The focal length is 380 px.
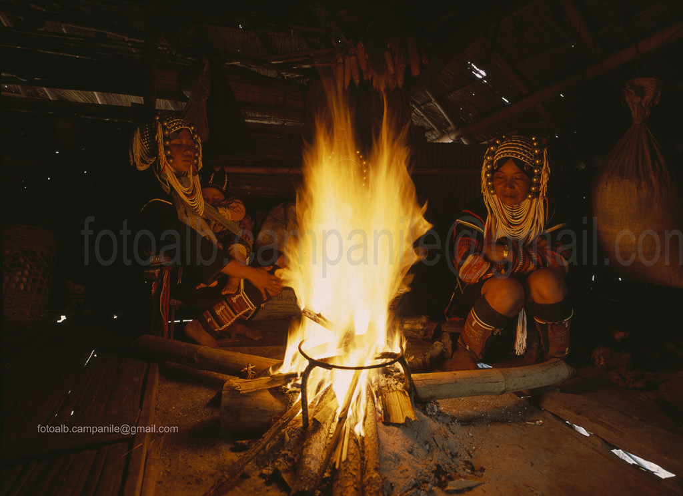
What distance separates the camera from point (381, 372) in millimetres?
2602

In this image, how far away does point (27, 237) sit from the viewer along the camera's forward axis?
3.70 metres

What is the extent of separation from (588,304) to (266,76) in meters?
4.96

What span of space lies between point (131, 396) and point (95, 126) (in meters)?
3.71

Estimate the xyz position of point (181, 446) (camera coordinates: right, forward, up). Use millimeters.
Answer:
(-931, 2193, -1155)

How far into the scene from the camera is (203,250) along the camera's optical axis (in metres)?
3.40

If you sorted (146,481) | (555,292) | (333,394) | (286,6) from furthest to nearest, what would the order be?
(286,6) → (555,292) → (333,394) → (146,481)

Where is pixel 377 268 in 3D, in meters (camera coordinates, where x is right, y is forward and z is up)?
(0.31, 3.31, -0.18)

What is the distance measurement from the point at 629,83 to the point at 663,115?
135 cm

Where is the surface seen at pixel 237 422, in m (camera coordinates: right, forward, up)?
(-0.62, 2.25, -1.04)

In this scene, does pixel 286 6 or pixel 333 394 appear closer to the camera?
pixel 333 394

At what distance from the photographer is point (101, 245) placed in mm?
4074

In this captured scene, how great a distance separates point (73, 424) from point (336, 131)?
371 centimetres

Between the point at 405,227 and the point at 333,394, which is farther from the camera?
the point at 405,227

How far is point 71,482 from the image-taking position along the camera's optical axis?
1.74 m

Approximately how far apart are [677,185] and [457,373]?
2397 mm

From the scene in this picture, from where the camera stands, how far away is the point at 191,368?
327 cm

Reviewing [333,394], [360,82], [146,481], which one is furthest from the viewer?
[360,82]

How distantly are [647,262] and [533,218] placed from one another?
948 millimetres

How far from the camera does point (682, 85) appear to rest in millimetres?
3590

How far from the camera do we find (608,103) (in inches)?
169

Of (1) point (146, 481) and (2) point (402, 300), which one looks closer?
(1) point (146, 481)

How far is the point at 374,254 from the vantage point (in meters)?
3.73
